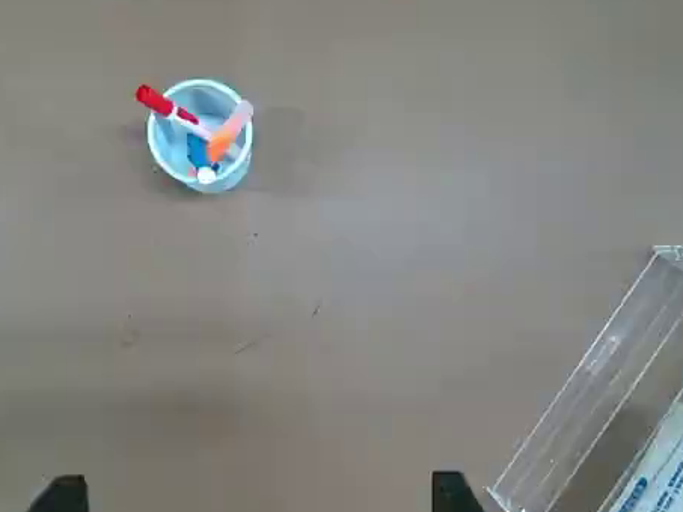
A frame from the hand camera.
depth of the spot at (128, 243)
586 mm.
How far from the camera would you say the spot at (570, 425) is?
624 mm.
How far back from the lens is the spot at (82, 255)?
582 mm.
